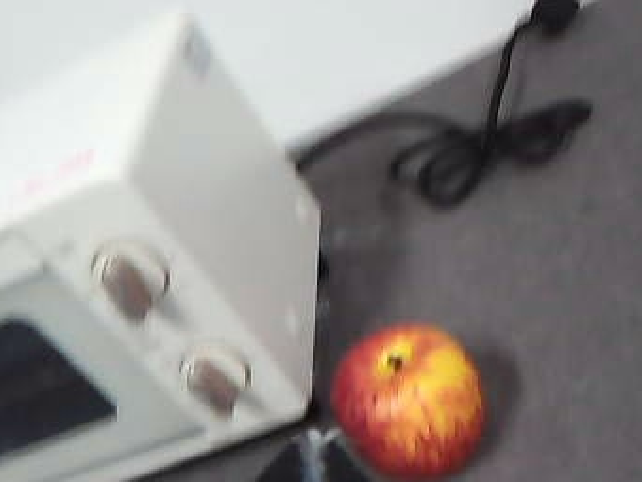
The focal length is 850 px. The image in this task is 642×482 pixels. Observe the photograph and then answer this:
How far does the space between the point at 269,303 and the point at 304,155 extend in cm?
31.9

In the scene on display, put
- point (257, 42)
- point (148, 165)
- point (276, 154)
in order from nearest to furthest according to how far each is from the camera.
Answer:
point (148, 165)
point (276, 154)
point (257, 42)

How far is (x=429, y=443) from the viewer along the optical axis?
39.4 centimetres

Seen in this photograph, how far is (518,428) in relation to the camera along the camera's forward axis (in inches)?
16.70

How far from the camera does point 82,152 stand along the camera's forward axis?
0.415 metres

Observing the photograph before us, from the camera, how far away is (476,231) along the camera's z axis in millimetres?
568

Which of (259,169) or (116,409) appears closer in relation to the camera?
(116,409)

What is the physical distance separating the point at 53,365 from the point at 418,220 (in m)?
0.281

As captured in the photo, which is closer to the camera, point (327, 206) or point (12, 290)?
point (12, 290)

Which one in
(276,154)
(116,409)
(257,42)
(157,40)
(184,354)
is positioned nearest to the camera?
(184,354)

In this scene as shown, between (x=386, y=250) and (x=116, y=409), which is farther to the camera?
(x=386, y=250)

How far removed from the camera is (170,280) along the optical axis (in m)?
0.411

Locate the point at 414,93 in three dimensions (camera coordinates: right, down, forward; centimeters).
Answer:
(8.3, -13.1, 77.2)

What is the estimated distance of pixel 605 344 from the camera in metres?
0.438

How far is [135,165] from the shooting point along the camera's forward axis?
389 millimetres

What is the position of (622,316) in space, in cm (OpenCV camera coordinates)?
(15.8, 4.0, 44.7)

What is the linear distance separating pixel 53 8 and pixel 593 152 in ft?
1.539

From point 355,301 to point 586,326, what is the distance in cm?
16.8

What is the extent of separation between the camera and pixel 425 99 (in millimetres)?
752

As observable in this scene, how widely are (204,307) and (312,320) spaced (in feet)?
0.370

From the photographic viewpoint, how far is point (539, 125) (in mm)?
599

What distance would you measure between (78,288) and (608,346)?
0.268 meters

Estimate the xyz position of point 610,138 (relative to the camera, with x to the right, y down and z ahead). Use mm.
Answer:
(191, -67, 571)
